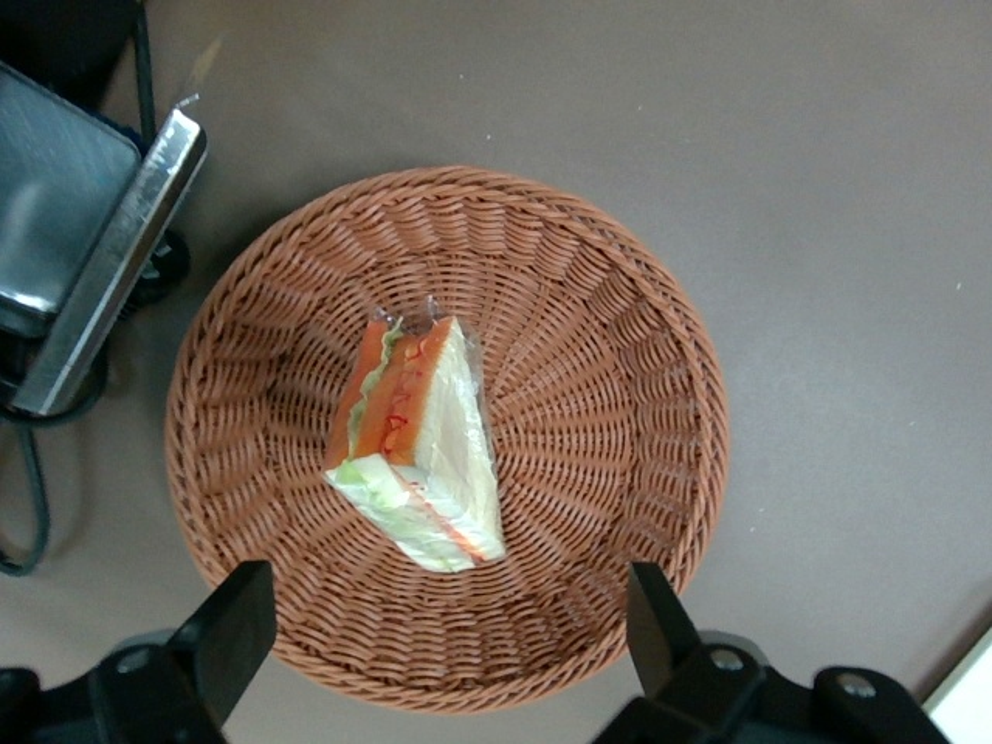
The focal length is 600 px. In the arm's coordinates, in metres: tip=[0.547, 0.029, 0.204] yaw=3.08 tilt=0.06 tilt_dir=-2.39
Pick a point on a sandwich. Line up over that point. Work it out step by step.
Sandwich: at (420, 444)
Going straight down, the gripper lands at: (461, 465)
Error right in the picture ≈ -0.015 m
Error up in the picture ≈ 0.018 m
Picture right, in the arm's axes = (cos(yaw), sin(yaw)) = (cos(3.08), sin(3.08)) = (-0.998, 0.062)
Picture up, in the arm's axes = (-sin(yaw), cos(yaw)) = (-0.062, -0.998)
Move = error right × picture right + error up × picture up = -0.015 × (-0.998, 0.062) + 0.018 × (-0.062, -0.998) = (0.014, -0.019) m
Target = tip + move = (0.547, 0.029) + (0.014, -0.019) = (0.561, 0.010) m
Distance to move = √(0.014² + (-0.019)²) = 0.024 m
Already lined up (within 0.02 m)? 0.024 ≥ 0.02, so no
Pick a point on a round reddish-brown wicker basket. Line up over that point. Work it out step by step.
Round reddish-brown wicker basket: at (597, 279)
Going straight down, the gripper lands at: (461, 465)
Error right in the picture ≈ 0.073 m
Error up in the picture ≈ 0.086 m
Picture right, in the arm's axes = (cos(yaw), sin(yaw)) = (cos(3.08), sin(3.08)) = (-0.998, 0.062)
Picture up, in the arm's axes = (-sin(yaw), cos(yaw)) = (-0.062, -0.998)
Move = error right × picture right + error up × picture up = 0.073 × (-0.998, 0.062) + 0.086 × (-0.062, -0.998) = (-0.078, -0.081) m
Target = tip + move = (0.547, 0.029) + (-0.078, -0.081) = (0.469, -0.052) m
Distance to move = √((-0.078)² + (-0.081)²) = 0.112 m
Already lined up (within 0.02 m)? 0.112 ≥ 0.02, so no
